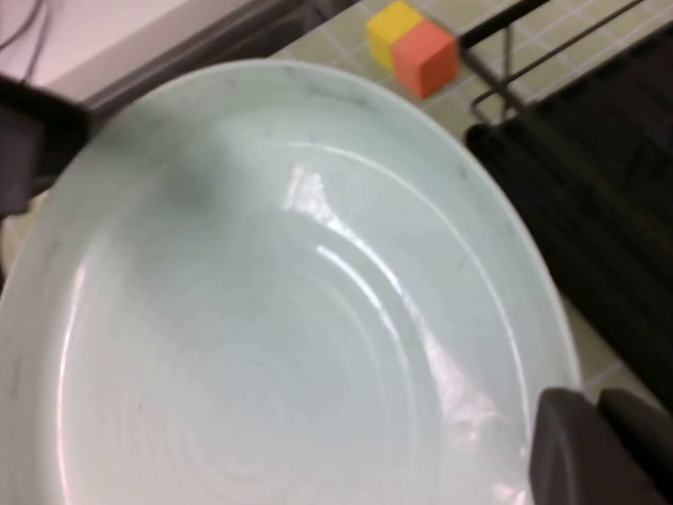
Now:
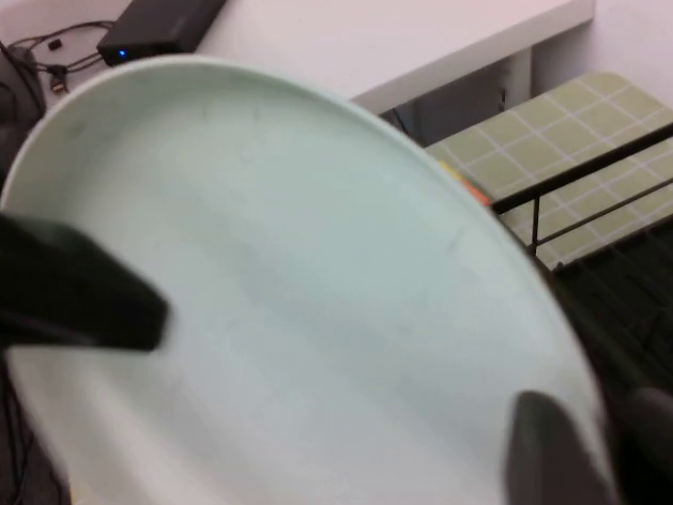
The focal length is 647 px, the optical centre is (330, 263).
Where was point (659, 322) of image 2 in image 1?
[641, 150]
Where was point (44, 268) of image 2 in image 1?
out of view
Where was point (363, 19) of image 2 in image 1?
out of view
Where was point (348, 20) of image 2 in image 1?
out of view
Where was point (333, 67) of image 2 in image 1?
out of view
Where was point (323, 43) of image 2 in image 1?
out of view
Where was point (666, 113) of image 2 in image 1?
out of view
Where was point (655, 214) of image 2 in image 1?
[631, 36]
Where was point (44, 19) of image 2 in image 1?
out of view
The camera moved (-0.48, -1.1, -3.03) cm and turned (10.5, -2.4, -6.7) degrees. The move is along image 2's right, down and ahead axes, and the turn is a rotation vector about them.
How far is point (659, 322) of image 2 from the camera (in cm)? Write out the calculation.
Match in image 1: (641, 150)
Lens distortion: small
Without the rotation = (641, 150) rotated by (-10.5, 2.4, 6.7) degrees = (676, 307)
Shift in x = 676 - 659 = 17 px
Pixels from centre = 676 - 330 = 346 px
Depth = (focal length * move right - pixels from centre * move ahead) / shift = (647 * (-0.48) - 346 * (-3.03)) / 17 = (-310.56 - (-1048.38)) / 17 = 737.82 / 17 = 43.4 cm
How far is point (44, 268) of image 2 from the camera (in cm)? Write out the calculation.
Match in image 1: out of view, so can't triangulate
Depth by eye: about 17.4 cm
